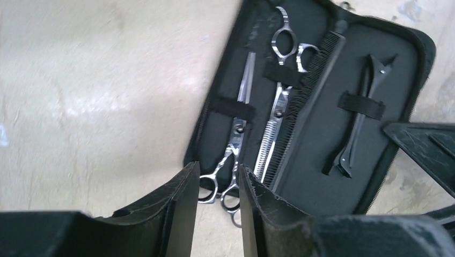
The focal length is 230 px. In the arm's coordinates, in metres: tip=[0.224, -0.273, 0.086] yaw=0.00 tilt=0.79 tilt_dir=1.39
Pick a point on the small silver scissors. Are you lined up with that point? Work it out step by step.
Small silver scissors: at (233, 150)
Spot straight below the gripper: (208, 151)
Offset right in the picture ≈ 0.023 m
Offset up in the picture ≈ 0.001 m
Picture right, in the arm's axes = (cos(yaw), sin(yaw)) = (cos(0.00), sin(0.00)) = (1.000, 0.000)
Picture up, in the arm's axes = (-sin(yaw), cos(yaw)) = (0.000, 1.000)
Move = offset right * picture right + offset up * picture up = 0.023 * (1.000, 0.000) + 0.001 * (0.000, 1.000) = (0.023, 0.001) m
New position = tip + move = (0.224, -0.273) + (0.023, 0.001) = (0.247, -0.272) m
Distance to move = sqrt(0.023^2 + 0.001^2) = 0.023 m
Lined up (within 0.02 m)? 0.023 >= 0.02, so no
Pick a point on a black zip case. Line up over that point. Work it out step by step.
Black zip case: at (370, 48)
Spot straight below the gripper: (208, 151)
Offset right in the picture ≈ 0.155 m
Offset up in the picture ≈ 0.100 m
Picture right, in the arm's axes = (cos(yaw), sin(yaw)) = (cos(0.00), sin(0.00)) = (1.000, 0.000)
Picture up, in the arm's axes = (-sin(yaw), cos(yaw)) = (0.000, 1.000)
Move = offset right * picture right + offset up * picture up = 0.155 * (1.000, 0.000) + 0.100 * (0.000, 1.000) = (0.155, 0.100) m
New position = tip + move = (0.224, -0.273) + (0.155, 0.100) = (0.379, -0.173) m
Distance to move = sqrt(0.155^2 + 0.100^2) = 0.184 m
Lined up already (within 0.02 m)? 0.184 >= 0.02, so no
